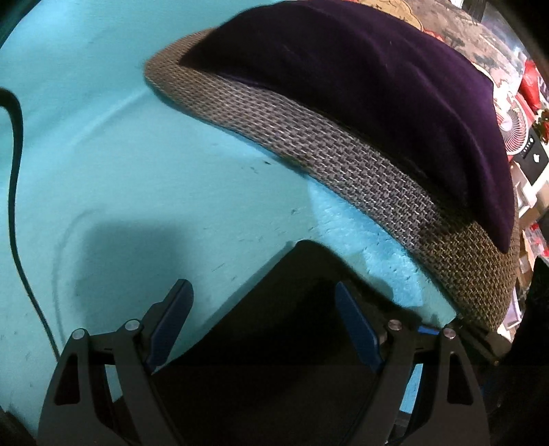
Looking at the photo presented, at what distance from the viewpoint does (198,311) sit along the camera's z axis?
0.128 metres

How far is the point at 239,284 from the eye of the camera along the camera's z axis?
0.144 metres

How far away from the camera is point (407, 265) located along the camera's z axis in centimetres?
18.0

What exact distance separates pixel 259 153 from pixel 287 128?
0.043 m

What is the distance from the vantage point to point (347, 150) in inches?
7.40

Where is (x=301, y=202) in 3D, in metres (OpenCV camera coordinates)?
(0.035, -0.023, 0.199)

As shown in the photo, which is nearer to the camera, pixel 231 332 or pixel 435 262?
pixel 231 332

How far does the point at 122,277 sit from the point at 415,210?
257 mm

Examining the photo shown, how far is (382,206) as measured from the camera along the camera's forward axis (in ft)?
0.606

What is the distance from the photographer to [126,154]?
19.9 centimetres

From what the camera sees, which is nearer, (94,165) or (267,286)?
(267,286)

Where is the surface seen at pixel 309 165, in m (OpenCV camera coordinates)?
(0.047, -0.063, 0.214)

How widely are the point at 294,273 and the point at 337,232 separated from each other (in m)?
0.063

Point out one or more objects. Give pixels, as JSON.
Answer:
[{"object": "black cable", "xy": [12, 193]}]

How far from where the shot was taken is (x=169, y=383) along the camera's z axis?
96mm

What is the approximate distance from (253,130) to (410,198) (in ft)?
0.618

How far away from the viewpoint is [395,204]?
17.7 centimetres

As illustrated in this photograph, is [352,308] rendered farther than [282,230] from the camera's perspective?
No
